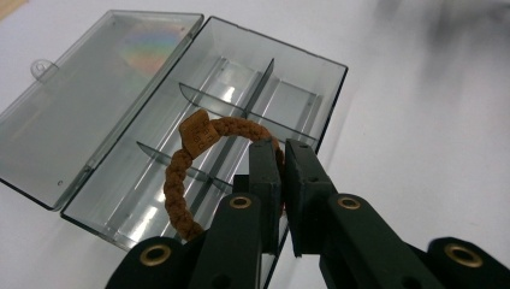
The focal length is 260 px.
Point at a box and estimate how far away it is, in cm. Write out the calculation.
Location: (83, 114)
Endpoints: (118, 244), (202, 16)
Size in the image = sqrt((202 - 118)**2 + (244 - 16)**2) = 243 px
True size ~ 18.9 cm
Distance = focal length * true size / size in the image = 260 * 18.9 / 243 = 20.2 cm
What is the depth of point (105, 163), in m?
0.167
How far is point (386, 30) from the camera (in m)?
0.290
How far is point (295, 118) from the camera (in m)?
0.234
